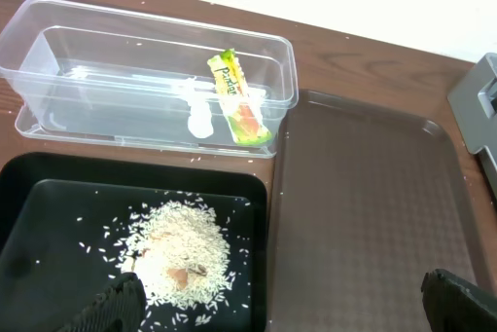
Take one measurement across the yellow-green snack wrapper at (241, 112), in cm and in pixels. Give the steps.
Physical span ≈ 13.7 cm
Endpoints: (216, 55), (255, 144)
Span in pixels = √((255 - 216)² + (144 - 55)²) = 97 px
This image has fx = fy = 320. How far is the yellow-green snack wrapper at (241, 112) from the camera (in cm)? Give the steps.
Distance from the camera = focal length · physical span / span in pixels = 320 · 13.7 / 97 = 45.2 cm
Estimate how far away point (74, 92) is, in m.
0.336
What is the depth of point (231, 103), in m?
0.363
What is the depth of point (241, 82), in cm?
44.1
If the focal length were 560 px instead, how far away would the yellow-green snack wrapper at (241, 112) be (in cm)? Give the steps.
Distance from the camera = focal length · physical span / span in pixels = 560 · 13.7 / 97 = 79.1 cm
